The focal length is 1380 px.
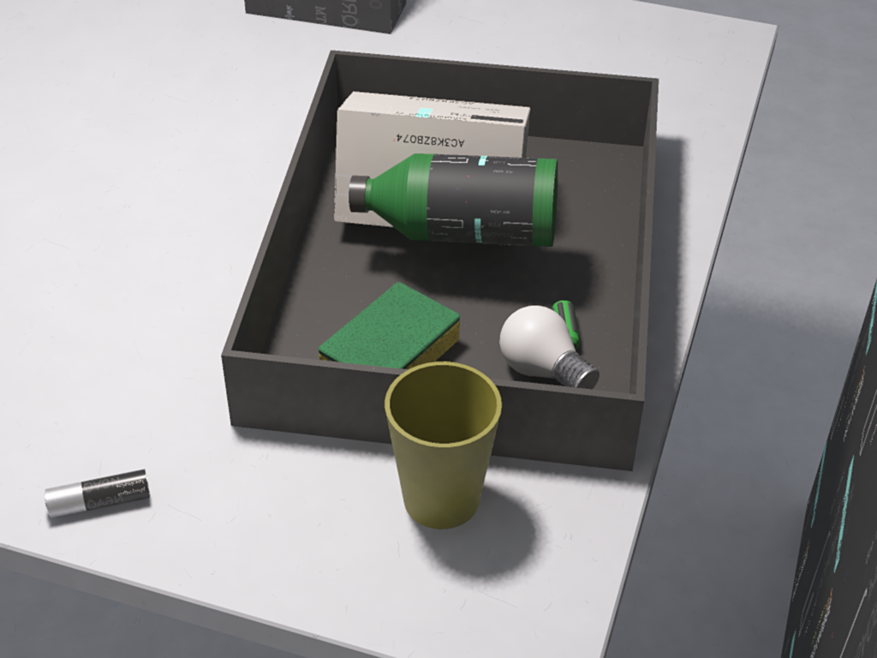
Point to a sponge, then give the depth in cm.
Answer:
(395, 331), 106.1 cm

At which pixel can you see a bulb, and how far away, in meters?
[545,348], 1.035 meters

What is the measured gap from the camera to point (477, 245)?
1184mm

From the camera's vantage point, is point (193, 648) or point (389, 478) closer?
point (389, 478)

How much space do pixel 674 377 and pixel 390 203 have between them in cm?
26.1

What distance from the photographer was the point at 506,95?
127.0 cm

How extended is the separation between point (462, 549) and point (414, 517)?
42 mm

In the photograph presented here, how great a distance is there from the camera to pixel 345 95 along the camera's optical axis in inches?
51.00

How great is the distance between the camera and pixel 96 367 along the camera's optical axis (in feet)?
3.539

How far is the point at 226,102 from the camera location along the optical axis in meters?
1.338

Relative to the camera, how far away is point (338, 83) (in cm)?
128.7

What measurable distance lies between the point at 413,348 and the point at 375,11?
0.499 metres

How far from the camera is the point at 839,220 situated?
7.811ft

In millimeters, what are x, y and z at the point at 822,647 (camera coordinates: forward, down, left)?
(1271, 292, -353)

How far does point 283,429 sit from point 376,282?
176mm

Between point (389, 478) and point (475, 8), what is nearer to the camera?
point (389, 478)

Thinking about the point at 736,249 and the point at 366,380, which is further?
the point at 736,249

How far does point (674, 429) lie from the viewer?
2.030m

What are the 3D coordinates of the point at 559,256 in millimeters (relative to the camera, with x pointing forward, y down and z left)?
(1175, -61, -103)
